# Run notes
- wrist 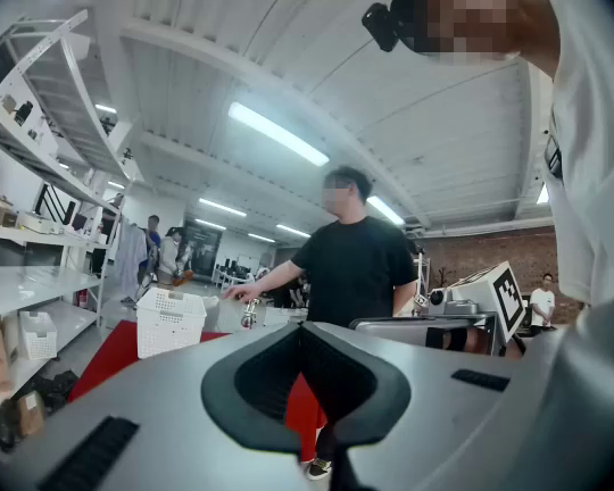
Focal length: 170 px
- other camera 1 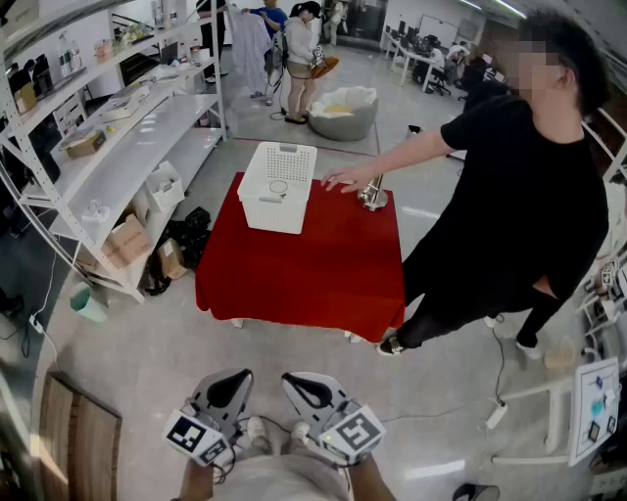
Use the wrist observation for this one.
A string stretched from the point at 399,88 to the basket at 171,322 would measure 2.33 metres.
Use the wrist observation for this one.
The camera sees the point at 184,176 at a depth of 3.51 metres.
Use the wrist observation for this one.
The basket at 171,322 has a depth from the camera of 0.50 metres.
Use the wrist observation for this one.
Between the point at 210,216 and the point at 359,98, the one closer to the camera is the point at 359,98.
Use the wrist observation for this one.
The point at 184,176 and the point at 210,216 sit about 1.86 metres from each other.
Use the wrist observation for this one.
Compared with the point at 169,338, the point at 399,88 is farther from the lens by 0.65 metres.
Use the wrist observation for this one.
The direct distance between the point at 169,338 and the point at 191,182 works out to 4.56 metres.
